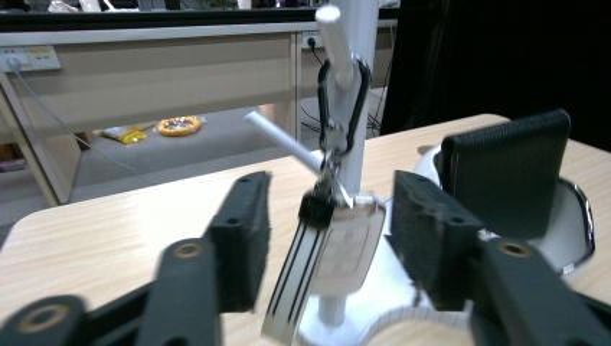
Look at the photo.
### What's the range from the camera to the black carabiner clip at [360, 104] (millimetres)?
Around 132 millimetres.

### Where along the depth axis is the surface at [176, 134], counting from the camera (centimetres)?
Estimated at 203.4 centimetres.

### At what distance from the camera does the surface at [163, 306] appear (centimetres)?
About 5.4 centimetres from the camera.

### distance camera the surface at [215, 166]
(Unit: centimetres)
Maybe 171.5 centimetres.

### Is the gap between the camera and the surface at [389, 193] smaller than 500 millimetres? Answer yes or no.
yes

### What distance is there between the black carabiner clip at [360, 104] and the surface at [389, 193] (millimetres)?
It's about 277 millimetres.

